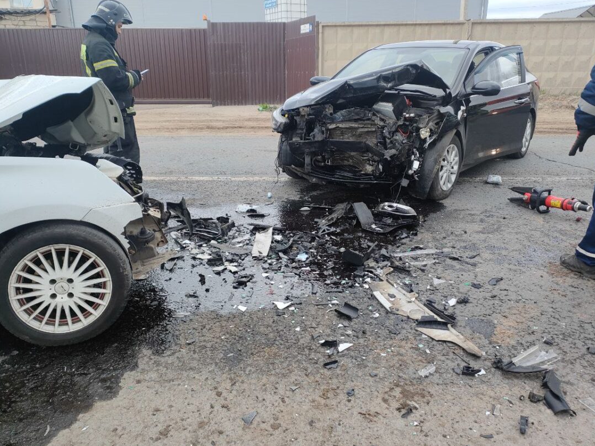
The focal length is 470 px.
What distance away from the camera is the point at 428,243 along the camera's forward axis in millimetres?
4541

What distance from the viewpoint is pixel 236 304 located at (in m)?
3.41

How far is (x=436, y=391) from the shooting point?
253cm

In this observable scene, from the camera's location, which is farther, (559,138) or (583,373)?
(559,138)

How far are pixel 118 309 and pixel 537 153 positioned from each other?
26.5ft

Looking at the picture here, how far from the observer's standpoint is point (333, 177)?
5555 mm

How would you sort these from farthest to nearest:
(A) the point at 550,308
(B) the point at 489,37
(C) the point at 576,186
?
(B) the point at 489,37 > (C) the point at 576,186 > (A) the point at 550,308

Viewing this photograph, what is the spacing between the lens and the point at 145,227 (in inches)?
130

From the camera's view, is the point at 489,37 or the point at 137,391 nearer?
the point at 137,391

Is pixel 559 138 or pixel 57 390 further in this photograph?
pixel 559 138

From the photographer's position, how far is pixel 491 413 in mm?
2386

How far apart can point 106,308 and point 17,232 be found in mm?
675

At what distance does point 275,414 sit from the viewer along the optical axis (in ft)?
7.73

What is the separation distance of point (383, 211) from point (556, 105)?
1248 centimetres

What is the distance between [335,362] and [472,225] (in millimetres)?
2925

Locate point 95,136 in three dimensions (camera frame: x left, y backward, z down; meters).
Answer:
(1.52, -3.51, -0.66)

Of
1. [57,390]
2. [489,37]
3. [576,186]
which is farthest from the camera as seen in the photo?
[489,37]

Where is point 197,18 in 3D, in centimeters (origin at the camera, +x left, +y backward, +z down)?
(694, -3254, -1424)

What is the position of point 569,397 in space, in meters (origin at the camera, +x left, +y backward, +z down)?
(-1.44, -2.51, 0.92)

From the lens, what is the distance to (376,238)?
15.3ft

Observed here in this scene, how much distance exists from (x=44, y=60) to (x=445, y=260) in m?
17.8

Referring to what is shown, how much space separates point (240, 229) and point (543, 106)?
44.4 feet

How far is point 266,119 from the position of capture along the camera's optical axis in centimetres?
1339
